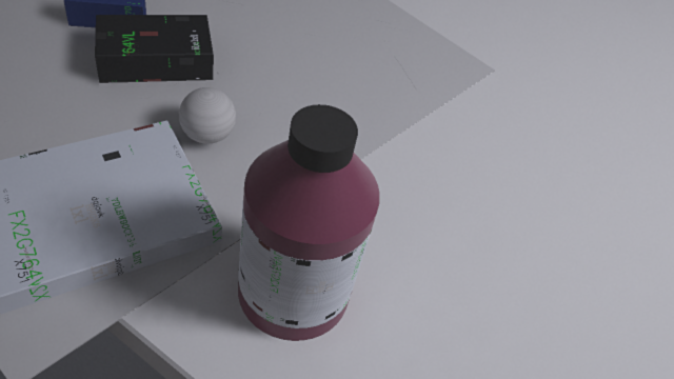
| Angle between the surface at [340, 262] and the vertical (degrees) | 0° |
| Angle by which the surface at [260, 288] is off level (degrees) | 90° |
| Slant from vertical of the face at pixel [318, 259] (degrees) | 1° |
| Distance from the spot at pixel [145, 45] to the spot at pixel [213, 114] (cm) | 9.3 cm |
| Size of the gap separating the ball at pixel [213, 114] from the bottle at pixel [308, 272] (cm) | 8.5 cm |
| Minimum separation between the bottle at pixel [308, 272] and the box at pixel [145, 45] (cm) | 16.1 cm |
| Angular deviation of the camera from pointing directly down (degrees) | 42° |
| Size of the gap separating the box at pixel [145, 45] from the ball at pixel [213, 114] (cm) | 4.0 cm |
